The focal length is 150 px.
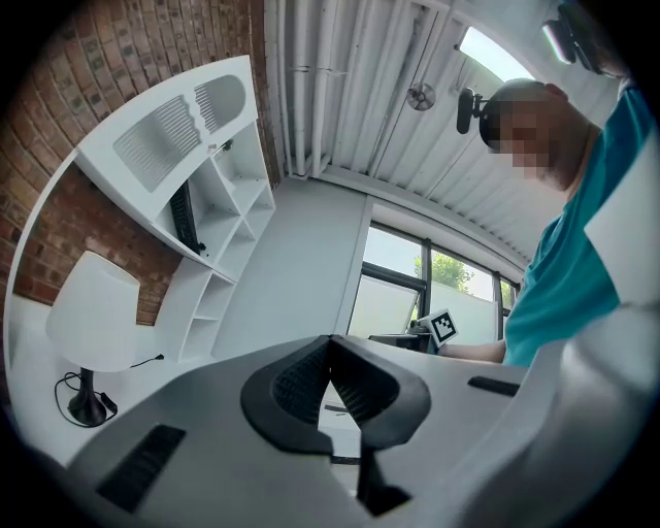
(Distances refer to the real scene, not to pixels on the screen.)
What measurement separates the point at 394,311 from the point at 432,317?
5.238 ft

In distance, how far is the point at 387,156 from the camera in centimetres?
145.9

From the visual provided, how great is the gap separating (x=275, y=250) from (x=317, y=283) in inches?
19.32

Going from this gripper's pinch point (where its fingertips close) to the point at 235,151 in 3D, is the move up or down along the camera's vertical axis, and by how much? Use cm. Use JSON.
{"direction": "up", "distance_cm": 70.3}

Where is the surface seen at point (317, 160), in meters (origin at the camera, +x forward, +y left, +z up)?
(1.317, 0.113, 0.969)

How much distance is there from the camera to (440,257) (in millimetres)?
1981

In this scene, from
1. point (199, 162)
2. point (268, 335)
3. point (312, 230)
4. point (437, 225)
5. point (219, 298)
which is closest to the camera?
point (199, 162)

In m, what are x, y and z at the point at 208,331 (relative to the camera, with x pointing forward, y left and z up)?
(0.788, 0.755, -0.435)

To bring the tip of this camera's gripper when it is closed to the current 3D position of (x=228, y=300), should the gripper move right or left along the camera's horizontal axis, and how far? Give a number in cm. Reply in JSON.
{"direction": "left", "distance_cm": 65.1}

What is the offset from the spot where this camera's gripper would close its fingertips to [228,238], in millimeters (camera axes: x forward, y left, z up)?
(616, 533, 178)

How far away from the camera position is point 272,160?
1.360m

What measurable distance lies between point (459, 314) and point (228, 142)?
284.3cm

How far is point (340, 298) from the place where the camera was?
1.298 m

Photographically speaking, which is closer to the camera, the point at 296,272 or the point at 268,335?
the point at 268,335

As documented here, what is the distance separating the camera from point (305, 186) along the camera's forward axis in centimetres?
172.6

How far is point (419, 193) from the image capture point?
1.731 m

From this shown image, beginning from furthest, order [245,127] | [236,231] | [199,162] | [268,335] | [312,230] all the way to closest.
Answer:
[312,230], [268,335], [236,231], [245,127], [199,162]

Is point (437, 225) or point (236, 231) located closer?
point (236, 231)

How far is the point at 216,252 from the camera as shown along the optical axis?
2.241ft

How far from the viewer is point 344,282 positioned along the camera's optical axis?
4.447 ft

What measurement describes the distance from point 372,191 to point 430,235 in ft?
3.317

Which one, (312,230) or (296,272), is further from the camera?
(312,230)

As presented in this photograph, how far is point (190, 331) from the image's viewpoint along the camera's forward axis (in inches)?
30.00

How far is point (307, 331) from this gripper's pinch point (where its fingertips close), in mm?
1186

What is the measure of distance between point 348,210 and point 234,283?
1306 millimetres

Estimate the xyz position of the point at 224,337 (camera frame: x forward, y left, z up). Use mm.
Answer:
(1067, 862, -621)

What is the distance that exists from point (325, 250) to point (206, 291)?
3.322ft
